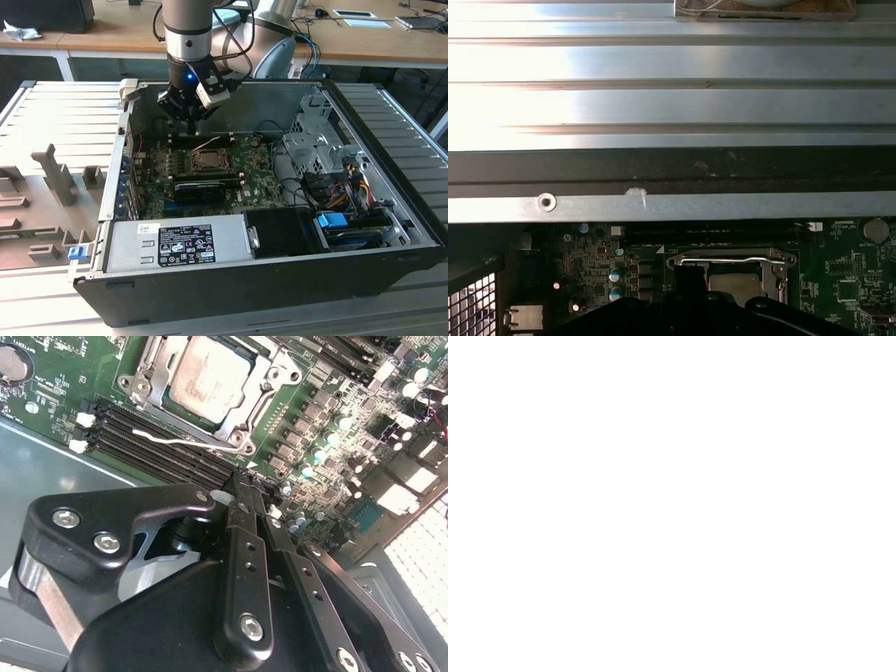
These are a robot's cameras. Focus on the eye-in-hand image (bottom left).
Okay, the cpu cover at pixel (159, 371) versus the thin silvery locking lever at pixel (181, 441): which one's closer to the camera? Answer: The closer one is the cpu cover.
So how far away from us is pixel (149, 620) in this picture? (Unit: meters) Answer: 0.06 meters.
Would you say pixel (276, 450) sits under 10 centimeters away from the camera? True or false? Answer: False
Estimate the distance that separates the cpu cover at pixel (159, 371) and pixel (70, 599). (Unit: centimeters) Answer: About 15 centimeters.
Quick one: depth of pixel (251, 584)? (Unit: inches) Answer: I'd estimate 3 inches.
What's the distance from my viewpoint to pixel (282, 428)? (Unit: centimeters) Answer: 20 centimeters from the camera.
